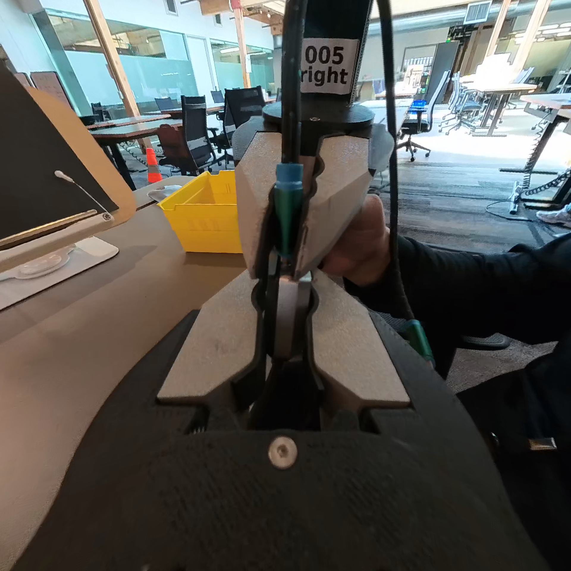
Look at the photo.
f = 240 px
What is the direct line distance between the flat grey HDMI switch near (288,321) and the green HDMI plug near (286,216), in centimeters?
Answer: 4.0
Depth-wise, the free green plug near (418,340) or the brown table near (62,355): which comes first?
Answer: free green plug
Estimate how far from the lens the green HDMI plug near (286,216) is. [centimeters]
Answer: 9.0
